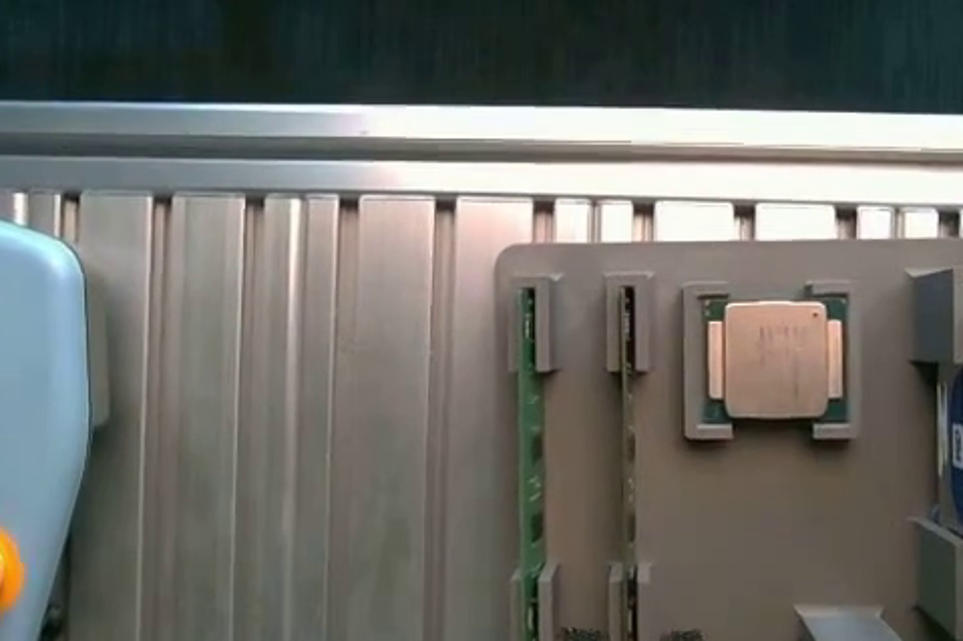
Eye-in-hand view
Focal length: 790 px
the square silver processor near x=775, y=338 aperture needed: 3.8cm.
